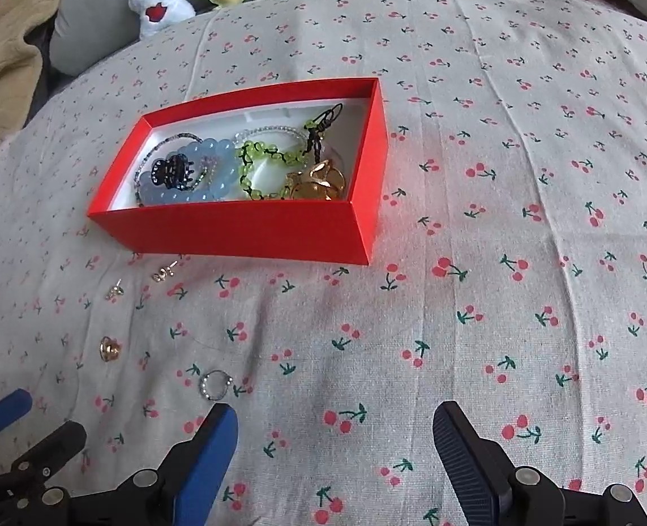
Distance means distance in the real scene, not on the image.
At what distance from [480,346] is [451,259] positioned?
5.0cm

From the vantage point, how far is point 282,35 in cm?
31.4

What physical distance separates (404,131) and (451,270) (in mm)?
111

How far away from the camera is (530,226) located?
0.171 meters

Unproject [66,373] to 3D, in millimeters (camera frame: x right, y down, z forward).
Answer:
(-185, 70, 191)

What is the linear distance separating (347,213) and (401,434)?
0.318 ft

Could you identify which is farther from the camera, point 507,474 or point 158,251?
point 158,251

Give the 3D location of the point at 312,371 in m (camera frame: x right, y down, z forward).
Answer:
(-0.005, 0.050, 0.157)

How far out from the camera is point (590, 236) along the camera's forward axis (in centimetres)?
16.0

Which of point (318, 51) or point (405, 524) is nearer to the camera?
point (405, 524)

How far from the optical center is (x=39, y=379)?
19.4cm

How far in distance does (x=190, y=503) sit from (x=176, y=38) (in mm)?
497

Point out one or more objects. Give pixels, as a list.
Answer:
- silver ring [216,384]

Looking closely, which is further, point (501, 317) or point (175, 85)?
point (175, 85)

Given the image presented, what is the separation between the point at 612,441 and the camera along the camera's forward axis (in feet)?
0.339

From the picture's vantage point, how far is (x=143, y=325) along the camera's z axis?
7.75 inches

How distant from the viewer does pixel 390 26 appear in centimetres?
29.5

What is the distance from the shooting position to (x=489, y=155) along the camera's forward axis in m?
0.202
